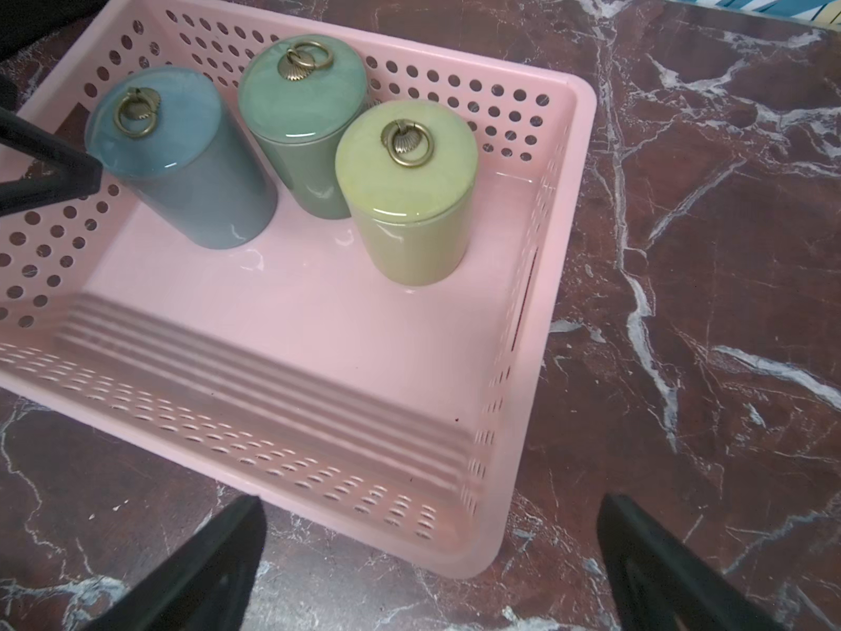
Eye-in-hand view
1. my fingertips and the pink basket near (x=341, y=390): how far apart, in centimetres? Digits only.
16.0
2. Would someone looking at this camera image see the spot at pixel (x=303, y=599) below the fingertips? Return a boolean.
true
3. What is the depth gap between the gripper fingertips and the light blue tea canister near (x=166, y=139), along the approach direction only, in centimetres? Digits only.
15.5
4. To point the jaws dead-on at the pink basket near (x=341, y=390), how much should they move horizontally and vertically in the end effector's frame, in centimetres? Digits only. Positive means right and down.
-6.2, 6.6
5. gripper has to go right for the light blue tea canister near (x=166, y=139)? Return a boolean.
false
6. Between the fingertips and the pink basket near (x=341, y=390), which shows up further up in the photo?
the pink basket near (x=341, y=390)
